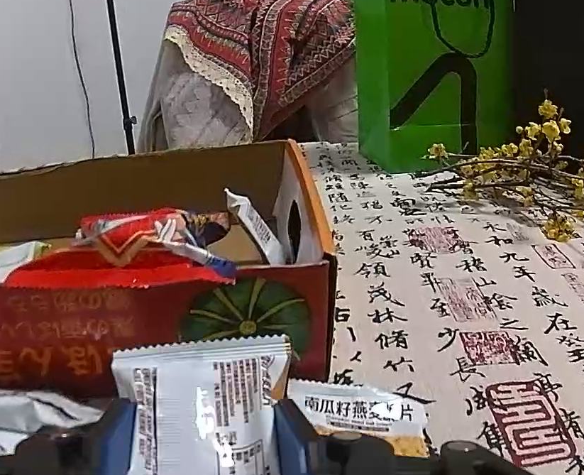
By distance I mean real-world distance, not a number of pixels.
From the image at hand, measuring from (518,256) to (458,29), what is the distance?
0.917 feet

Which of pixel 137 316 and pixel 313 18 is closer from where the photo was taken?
pixel 137 316

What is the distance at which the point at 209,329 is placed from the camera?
0.23 meters

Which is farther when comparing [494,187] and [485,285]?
[494,187]

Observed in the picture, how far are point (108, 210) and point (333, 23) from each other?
0.88 meters

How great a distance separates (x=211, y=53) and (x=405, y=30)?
731 mm

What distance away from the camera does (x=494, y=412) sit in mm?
231

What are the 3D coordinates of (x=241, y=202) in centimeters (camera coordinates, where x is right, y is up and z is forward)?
(-3.0, 2.1, 31.4)

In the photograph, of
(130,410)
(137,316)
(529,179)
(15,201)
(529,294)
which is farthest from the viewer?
(529,179)

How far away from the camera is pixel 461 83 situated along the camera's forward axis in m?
0.56

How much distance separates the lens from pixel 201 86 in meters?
1.14

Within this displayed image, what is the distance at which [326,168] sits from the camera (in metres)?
0.59

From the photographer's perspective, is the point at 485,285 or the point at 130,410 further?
the point at 485,285

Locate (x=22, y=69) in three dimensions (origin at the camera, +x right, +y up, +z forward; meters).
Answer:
(-0.827, 0.553, 1.457)

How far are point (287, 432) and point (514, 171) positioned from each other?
429mm

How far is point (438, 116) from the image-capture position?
1.865 ft

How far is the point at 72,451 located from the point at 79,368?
0.524ft

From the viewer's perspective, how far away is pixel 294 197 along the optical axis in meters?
0.36

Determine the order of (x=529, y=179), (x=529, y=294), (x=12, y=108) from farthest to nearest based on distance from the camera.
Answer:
1. (x=12, y=108)
2. (x=529, y=179)
3. (x=529, y=294)

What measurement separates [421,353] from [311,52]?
0.97m

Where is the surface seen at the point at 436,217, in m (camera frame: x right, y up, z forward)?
(0.129, 0.019, 0.458)

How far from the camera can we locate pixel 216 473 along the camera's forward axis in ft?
0.38

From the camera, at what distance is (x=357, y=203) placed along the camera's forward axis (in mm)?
494
